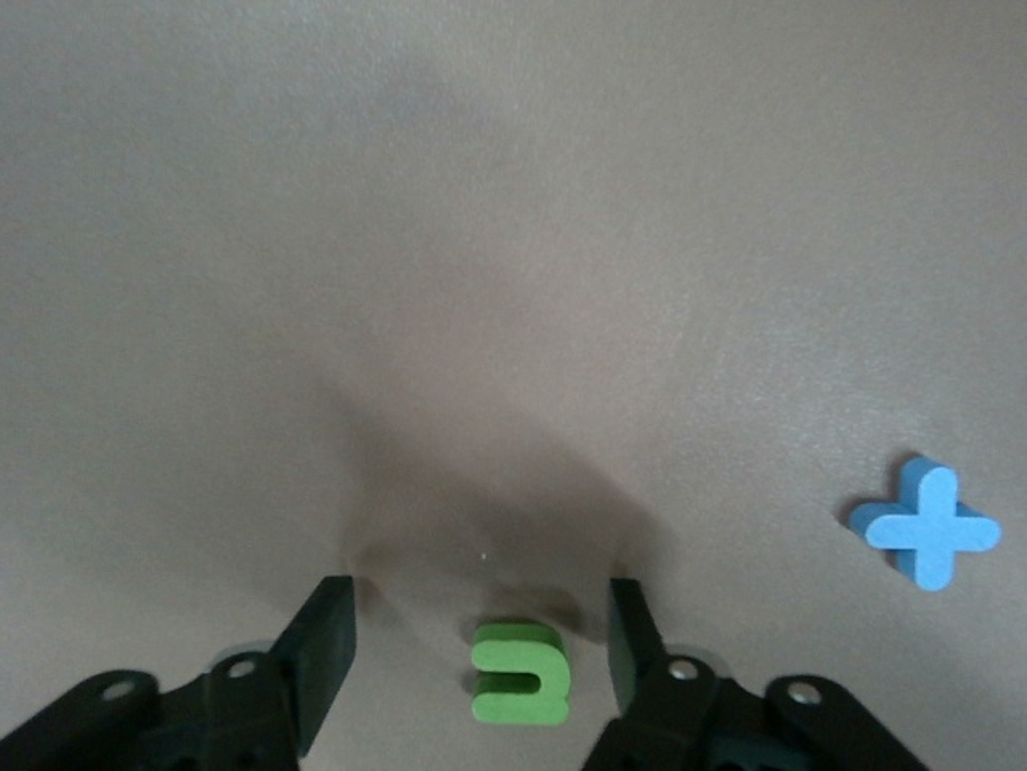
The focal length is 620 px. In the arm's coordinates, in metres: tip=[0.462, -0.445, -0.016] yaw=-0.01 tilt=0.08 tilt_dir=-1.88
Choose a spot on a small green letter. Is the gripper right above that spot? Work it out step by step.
Small green letter: at (522, 686)
Spot straight below the gripper: (479, 627)
Gap right in the image ≈ 0.011 m
Gap up in the image ≈ -0.008 m
Image right, in the arm's axes = (cos(yaw), sin(yaw)) = (cos(-0.01), sin(-0.01)) = (1.000, -0.010)
Image up, in the arm's axes = (-sin(yaw), cos(yaw)) = (0.010, 1.000)
Move = gap right × image right + gap up × image up = 0.011 × (1.000, -0.010) + (-0.008) × (0.010, 1.000) = (0.011, -0.008) m
Target = tip + move = (0.462, -0.445) + (0.011, -0.008) = (0.473, -0.453) m
Distance to move = √(0.011² + (-0.008)²) = 0.014 m
Lined up (within 0.02 m)? 0.014 < 0.02, so yes
